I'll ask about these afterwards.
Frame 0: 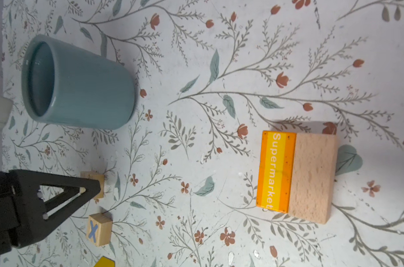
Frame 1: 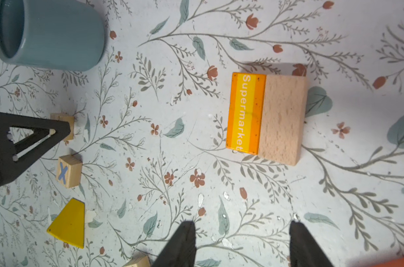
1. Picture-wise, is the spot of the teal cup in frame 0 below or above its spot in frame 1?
below
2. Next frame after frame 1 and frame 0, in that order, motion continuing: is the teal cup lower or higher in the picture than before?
lower
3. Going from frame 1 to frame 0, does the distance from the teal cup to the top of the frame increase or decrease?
increase
